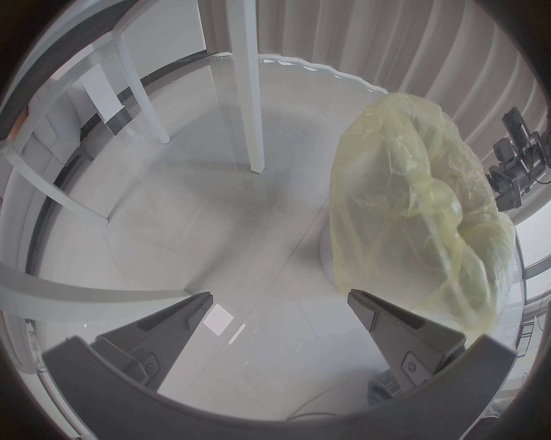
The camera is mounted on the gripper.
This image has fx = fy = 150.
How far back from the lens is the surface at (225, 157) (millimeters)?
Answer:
382 mm
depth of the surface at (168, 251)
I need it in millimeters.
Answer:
285 mm
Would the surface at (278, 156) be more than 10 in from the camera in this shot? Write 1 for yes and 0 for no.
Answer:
1
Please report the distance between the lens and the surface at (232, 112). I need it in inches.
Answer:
18.6 in
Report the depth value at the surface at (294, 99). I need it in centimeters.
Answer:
52.3 cm
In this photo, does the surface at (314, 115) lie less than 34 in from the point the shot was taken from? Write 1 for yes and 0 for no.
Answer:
1
